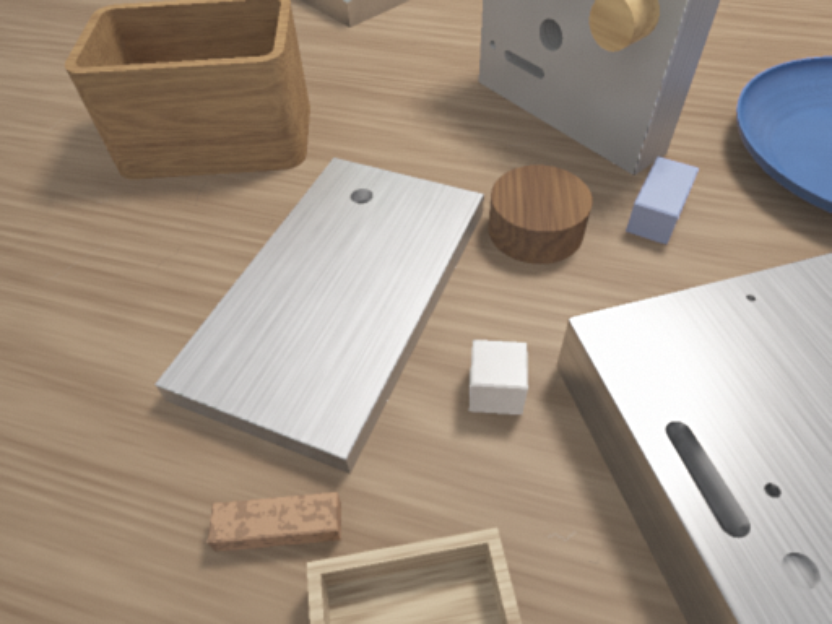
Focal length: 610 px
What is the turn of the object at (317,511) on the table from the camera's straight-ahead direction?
about 88 degrees
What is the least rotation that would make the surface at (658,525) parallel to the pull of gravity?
about 0 degrees
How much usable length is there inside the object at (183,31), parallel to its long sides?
about 11.4 cm
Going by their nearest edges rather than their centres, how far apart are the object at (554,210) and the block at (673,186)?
about 2.4 cm
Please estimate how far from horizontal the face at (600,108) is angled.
about 90 degrees
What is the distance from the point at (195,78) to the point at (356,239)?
about 13.2 cm
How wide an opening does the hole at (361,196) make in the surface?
about 1.4 cm
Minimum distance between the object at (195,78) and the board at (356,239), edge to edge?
about 2.8 cm
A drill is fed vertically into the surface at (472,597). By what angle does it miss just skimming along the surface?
about 90 degrees
